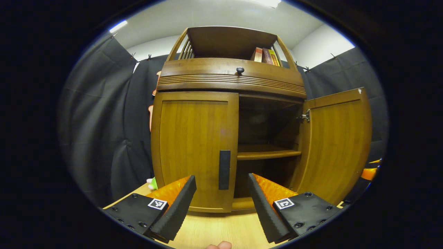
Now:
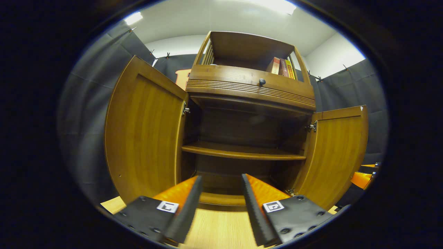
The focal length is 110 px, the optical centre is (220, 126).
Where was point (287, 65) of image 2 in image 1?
[271, 54]
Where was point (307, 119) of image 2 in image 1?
[298, 108]
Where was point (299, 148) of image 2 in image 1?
[293, 142]
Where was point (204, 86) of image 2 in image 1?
[176, 81]
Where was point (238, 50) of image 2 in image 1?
[218, 44]
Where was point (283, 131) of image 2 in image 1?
[273, 125]
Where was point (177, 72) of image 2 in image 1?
[158, 73]
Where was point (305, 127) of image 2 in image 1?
[296, 117]
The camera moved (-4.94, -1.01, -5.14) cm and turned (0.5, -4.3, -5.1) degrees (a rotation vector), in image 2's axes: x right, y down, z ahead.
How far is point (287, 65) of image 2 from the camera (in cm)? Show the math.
Same point in image 1: (271, 54)
Lens distortion: too large to triangulate
Estimated depth ≈ 53.5 cm
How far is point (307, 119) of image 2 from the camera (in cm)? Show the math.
Same point in image 1: (298, 108)
Lens distortion: too large to triangulate
Estimated depth ≈ 40.0 cm
